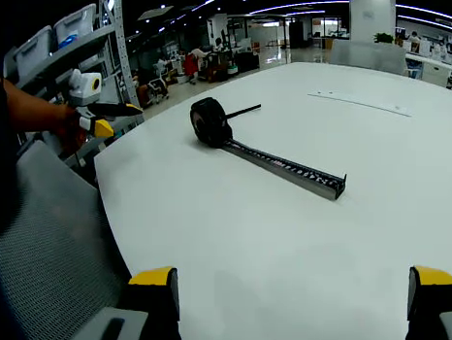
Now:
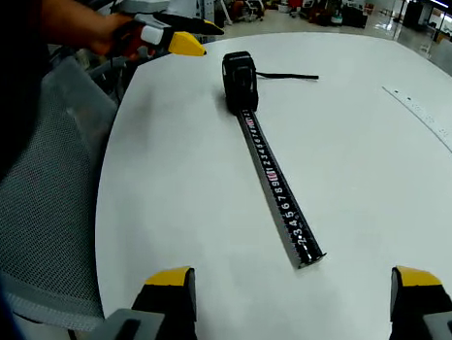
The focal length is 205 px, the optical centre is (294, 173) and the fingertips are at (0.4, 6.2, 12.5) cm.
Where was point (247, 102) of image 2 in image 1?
[224, 135]
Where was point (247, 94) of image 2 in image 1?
[222, 129]
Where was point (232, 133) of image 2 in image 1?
[225, 160]
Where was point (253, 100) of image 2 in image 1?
[228, 132]
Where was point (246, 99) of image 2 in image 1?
[223, 133]
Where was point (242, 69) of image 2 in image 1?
[215, 107]
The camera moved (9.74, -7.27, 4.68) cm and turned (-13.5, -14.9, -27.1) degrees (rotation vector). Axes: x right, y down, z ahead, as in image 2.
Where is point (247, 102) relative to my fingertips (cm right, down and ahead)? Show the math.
Same point in image 1: (224, 135)
Lens distortion: small
Corrected for the turn = (224, 135) rotated by (13.5, 14.9, 27.1) degrees = (312, 69)
Shift in x = 312 − 247 = 65 px
Pixels from centre = 312 − 294 = 18 px
Depth = (focal length × move right − pixels from centre × move ahead) ÷ shift = (205 × 9.74 − 18 × 4.68) ÷ 65 = (1996.7 − 84.24) ÷ 65 = 1912.46 ÷ 65 = 29.4 cm
Right of the camera ≈ -7.1 cm
Down from the camera ≈ -10.9 cm
From the fingertips = (right, down, depth) − fingertips = (-7.1, -10.9, 29.4) − (0.4, 6.2, 12.5) = (-7.5, -17.1, 16.9) cm
Is that point where the fingertips would close? no
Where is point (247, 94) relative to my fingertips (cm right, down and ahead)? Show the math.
Same point in image 1: (222, 129)
Lens distortion: small
Corrected for the turn = (222, 129) rotated by (13.5, 14.9, 27.1) degrees = (313, 61)
Shift in x = 313 − 247 = 66 px
Pixels from centre = 313 − 294 = 19 px
Depth = (focal length × move right − pixels from centre × move ahead) ÷ shift = (205 × 9.74 − 19 × 4.68) ÷ 66 = (1996.7 − 88.92) ÷ 66 = 1907.78 ÷ 66 = 28.9 cm
Right of the camera ≈ -7.0 cm
Down from the camera ≈ -12.0 cm
From the fingertips = (right, down, depth) − fingertips = (-7.0, -12.0, 28.9) − (0.4, 6.2, 12.5) = (-7.4, -18.2, 16.4) cm
Is that point where the fingertips would close? no
